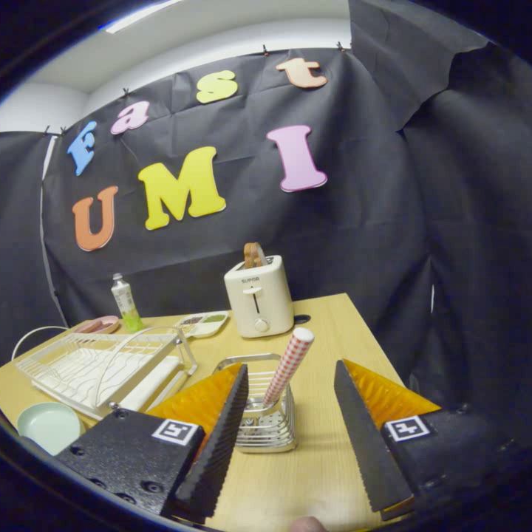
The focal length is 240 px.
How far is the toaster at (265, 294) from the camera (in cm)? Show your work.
Actual size ≈ 13.0 cm
Edges: (229, 303), (289, 289)
Size in pixels = sqrt((289 - 229)^2 + (303 - 289)^2) = 62 px
Distance from the camera = focal length * actual size / size in pixels = 240 * 13.0 / 62 = 50.3 cm
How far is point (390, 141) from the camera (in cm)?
69.4
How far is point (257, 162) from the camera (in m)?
0.745
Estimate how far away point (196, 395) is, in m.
0.096
